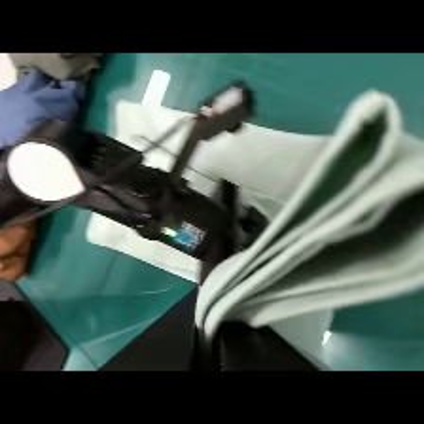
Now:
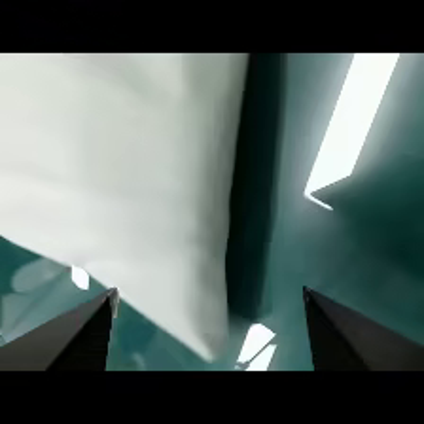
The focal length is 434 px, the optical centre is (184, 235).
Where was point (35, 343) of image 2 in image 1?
on the gripper
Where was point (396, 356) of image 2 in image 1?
on the gripper
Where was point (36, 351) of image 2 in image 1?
on the gripper
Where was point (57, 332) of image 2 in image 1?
on the gripper
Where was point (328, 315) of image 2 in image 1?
on the gripper
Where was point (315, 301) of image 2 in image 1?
on the gripper
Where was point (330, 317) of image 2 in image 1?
on the gripper
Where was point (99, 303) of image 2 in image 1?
on the gripper
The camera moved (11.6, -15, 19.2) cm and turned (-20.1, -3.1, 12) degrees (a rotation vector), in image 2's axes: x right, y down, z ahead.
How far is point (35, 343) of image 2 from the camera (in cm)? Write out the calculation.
Same point in image 1: it moves with the camera, so can't triangulate
Depth by eye ≈ 11.6 cm
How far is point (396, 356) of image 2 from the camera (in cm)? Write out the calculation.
Same point in image 1: it moves with the camera, so can't triangulate
Depth by eye ≈ 10.8 cm
